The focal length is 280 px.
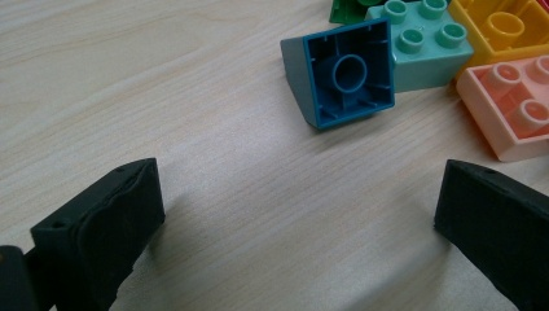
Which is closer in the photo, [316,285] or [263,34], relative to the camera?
[316,285]

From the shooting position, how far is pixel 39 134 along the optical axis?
4.38 inches

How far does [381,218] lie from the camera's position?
0.315 ft

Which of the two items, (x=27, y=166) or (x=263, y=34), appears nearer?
(x=27, y=166)

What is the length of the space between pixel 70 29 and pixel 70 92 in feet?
0.14

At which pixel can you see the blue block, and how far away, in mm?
(343, 73), 106 mm

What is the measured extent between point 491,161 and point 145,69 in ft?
0.48

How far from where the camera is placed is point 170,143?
0.357 ft

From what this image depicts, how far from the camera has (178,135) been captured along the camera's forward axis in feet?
0.36

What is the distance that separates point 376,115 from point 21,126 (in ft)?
0.47

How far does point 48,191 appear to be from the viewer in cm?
10.1

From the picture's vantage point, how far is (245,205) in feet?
0.32

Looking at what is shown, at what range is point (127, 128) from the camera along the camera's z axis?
0.11m

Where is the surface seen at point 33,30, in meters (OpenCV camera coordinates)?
(-0.118, -0.061, 0.137)

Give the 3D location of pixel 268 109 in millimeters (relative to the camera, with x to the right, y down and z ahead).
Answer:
(-2, -19, 116)

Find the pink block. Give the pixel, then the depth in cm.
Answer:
(512,106), 9.6 cm

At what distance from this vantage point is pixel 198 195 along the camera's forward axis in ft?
0.33

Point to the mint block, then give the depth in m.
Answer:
(422,43), 0.100 m

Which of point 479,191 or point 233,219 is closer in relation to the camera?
point 479,191

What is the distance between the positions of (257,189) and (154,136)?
0.05 m
